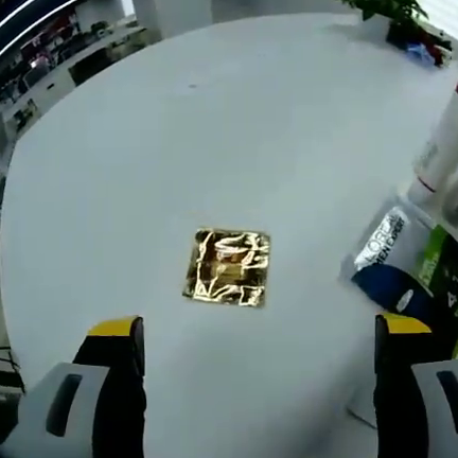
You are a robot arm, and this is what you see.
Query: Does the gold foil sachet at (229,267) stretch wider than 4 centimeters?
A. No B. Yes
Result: B
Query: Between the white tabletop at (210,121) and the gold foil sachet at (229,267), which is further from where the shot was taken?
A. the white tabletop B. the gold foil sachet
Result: A
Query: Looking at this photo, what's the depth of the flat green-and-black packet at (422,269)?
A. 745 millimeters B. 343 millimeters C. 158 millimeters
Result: C
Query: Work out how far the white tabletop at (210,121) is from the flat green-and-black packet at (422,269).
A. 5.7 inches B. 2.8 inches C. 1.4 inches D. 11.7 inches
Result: D
